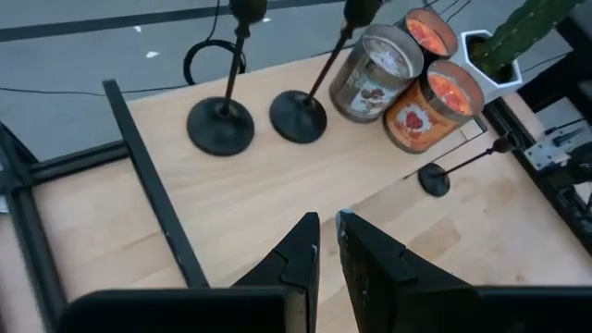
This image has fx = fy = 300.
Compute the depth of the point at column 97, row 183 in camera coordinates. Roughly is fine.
0.39 metres.
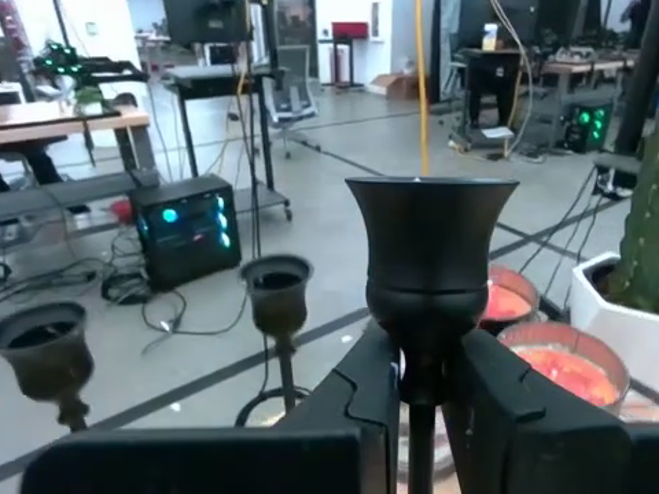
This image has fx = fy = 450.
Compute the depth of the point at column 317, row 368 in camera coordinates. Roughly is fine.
1.82 metres.
